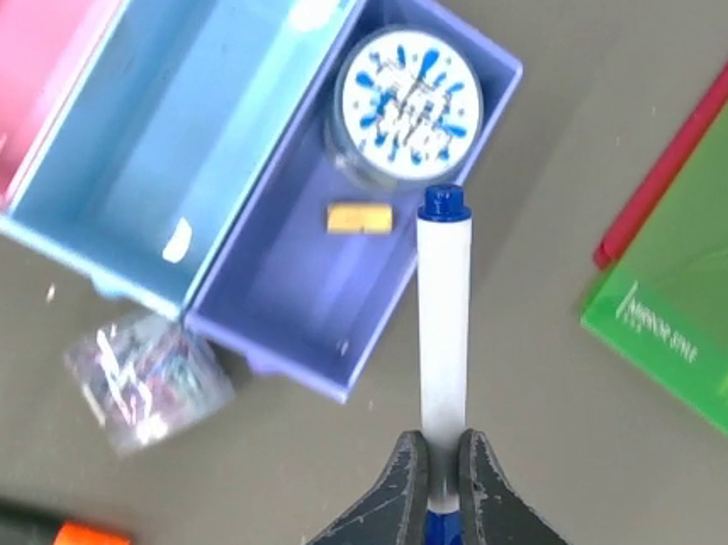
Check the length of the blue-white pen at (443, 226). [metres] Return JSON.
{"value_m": 0.062}
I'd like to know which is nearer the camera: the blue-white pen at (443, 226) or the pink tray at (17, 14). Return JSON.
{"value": "blue-white pen"}
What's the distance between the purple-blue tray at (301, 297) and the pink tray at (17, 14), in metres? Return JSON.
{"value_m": 0.181}
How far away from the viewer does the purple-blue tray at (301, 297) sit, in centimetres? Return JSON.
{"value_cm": 34.9}
